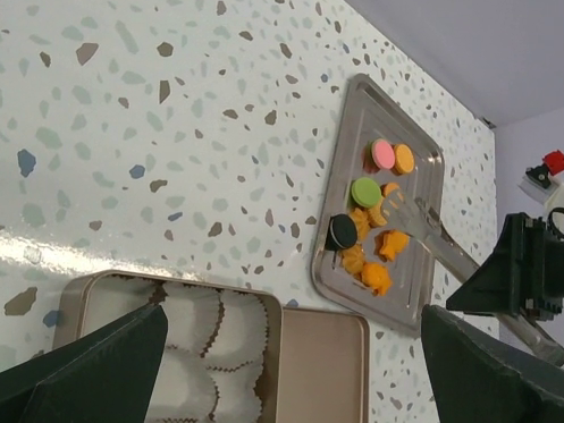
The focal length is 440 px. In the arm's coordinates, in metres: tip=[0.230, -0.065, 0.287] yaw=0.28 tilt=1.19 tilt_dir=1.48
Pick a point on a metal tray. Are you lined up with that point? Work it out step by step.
Metal tray: pixel (322, 421)
Where the gripper would land if lowered vertically: (75, 320)
Offset right in the picture ~ 0.293 m
Offset up in the picture ~ -0.112 m
Picture right, in the arm's axes = (cos(yaw), sin(yaw)) = (cos(0.28), sin(0.28)) = (0.961, 0.276)
Picture up, in the arm's axes = (-sin(yaw), cos(yaw)) = (-0.276, 0.961)
Move = offset right * picture right + offset up * picture up = 0.293 * (0.961, 0.276) + (-0.112) * (-0.276, 0.961) = (0.312, -0.027) m
Goal = tip + move = (0.230, -0.065) + (0.312, -0.027) = (0.542, -0.092) m
Distance to move = sqrt(0.312**2 + (-0.027)**2) = 0.313 m
Lined up (within 0.02 m)? 0.313 >= 0.02, so no
